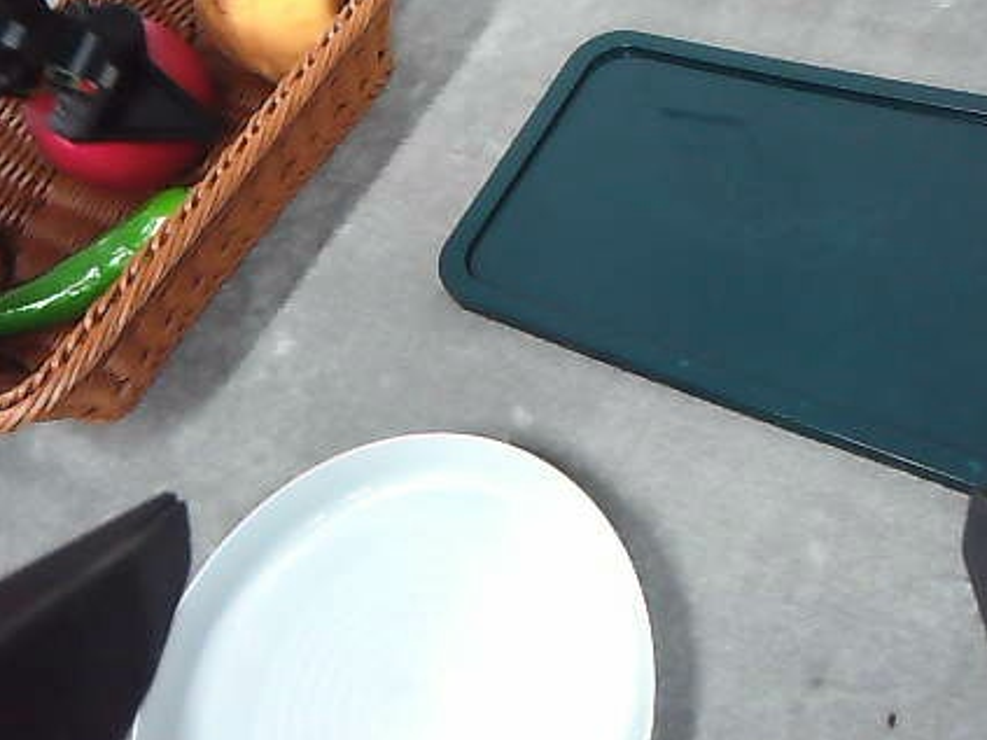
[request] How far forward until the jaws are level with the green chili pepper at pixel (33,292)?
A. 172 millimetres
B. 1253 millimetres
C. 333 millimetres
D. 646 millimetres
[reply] C
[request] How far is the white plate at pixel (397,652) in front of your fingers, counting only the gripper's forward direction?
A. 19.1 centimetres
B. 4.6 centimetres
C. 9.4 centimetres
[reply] A
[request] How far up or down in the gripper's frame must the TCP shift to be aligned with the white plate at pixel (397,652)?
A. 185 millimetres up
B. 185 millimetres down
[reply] B
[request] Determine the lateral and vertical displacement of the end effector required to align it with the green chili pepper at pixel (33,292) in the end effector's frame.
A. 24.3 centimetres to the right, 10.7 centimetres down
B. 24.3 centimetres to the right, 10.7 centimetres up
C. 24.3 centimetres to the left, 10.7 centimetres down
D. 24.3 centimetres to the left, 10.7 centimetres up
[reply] C
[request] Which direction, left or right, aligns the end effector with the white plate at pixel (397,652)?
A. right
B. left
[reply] B
